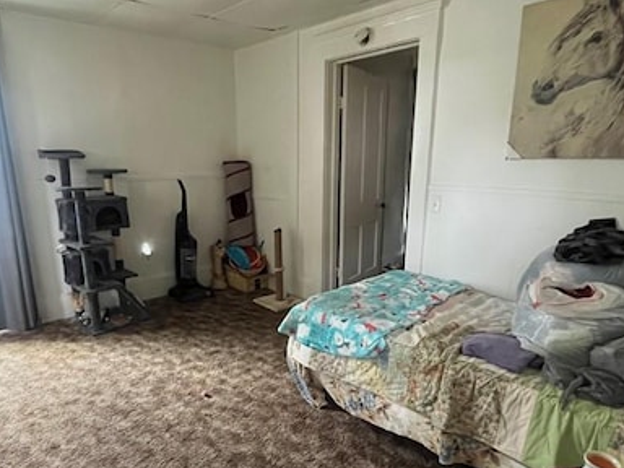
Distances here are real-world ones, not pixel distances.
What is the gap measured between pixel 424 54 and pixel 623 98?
122 centimetres

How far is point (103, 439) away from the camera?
195cm

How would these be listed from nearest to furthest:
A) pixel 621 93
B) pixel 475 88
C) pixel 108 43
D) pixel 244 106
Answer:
pixel 621 93 < pixel 475 88 < pixel 108 43 < pixel 244 106

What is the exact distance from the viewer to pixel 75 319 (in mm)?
3419

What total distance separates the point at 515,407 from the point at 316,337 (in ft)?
3.21

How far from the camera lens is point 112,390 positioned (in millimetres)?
2378

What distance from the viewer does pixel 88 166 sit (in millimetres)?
3507

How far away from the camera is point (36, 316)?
3.21 meters

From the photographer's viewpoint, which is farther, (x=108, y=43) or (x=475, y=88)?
(x=108, y=43)

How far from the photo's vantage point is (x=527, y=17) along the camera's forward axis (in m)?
2.54

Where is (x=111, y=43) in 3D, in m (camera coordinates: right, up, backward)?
(-1.75, 1.63, -3.53)

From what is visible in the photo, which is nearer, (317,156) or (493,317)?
(493,317)

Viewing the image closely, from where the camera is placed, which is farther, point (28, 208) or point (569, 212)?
point (28, 208)

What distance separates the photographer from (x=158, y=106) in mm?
3894

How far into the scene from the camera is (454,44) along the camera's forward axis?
9.38 ft

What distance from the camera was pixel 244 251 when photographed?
426 centimetres

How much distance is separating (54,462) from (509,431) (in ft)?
6.61

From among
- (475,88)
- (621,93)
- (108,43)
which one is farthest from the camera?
(108,43)

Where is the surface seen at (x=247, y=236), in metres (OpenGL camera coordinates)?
(-0.73, -0.04, -4.51)

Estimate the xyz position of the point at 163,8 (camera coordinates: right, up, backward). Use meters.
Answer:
(-1.13, 1.67, -3.10)

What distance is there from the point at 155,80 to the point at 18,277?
2.11 meters

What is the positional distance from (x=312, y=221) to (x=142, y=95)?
1.96m

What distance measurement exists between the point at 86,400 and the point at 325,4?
10.2ft
